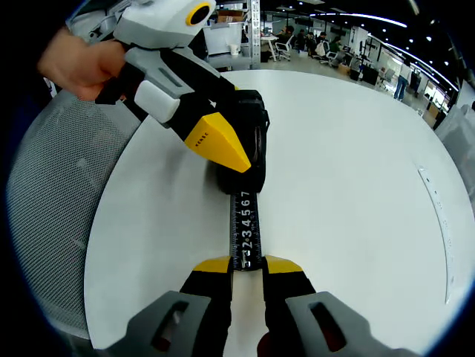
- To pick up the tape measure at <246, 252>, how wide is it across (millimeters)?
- Roughly 25 millimeters.
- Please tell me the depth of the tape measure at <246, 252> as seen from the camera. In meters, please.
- Roughly 0.116 meters.
